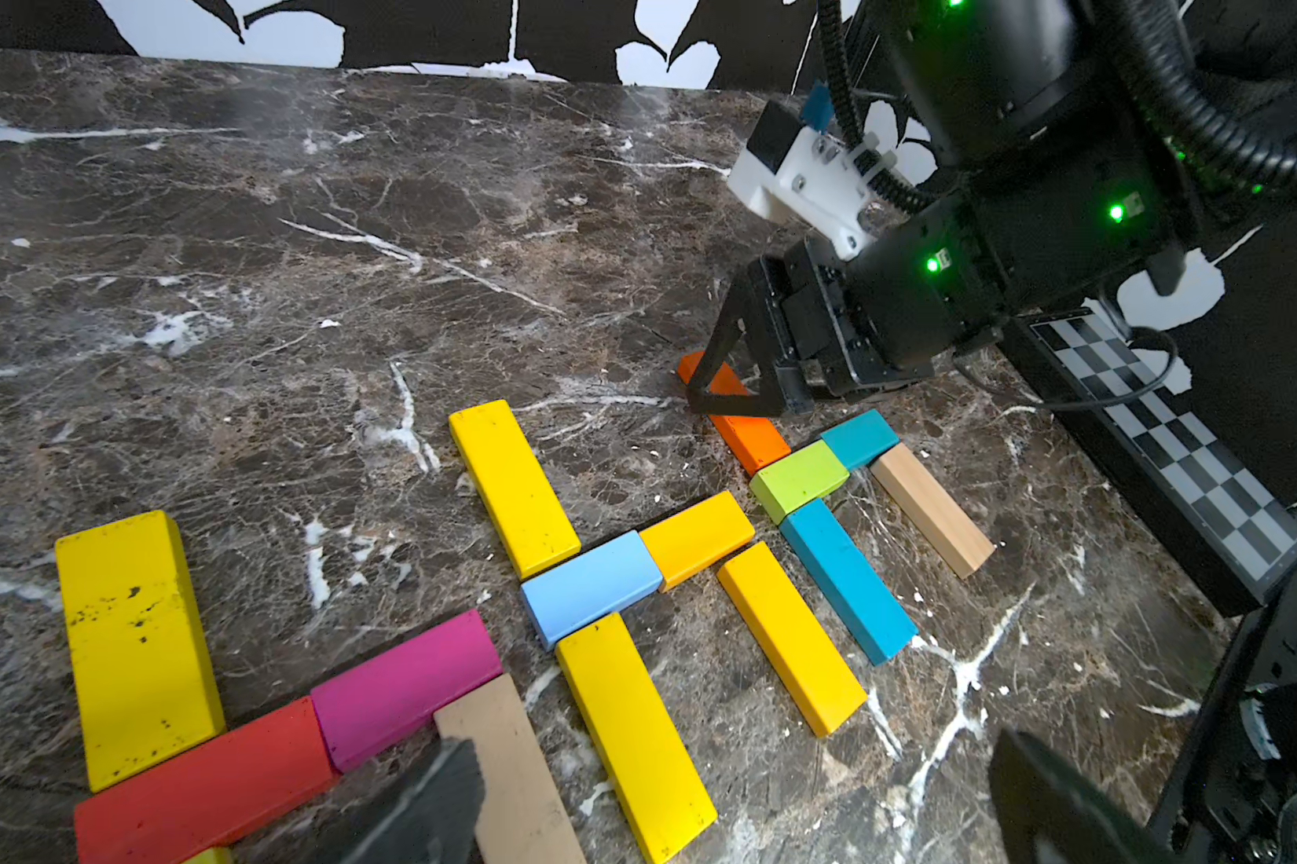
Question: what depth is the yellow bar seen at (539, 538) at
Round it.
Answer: 10 inches, roughly.

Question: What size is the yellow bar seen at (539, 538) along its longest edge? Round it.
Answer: It's 4 inches long.

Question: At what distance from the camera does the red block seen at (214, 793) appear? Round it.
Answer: It's 7 inches away.

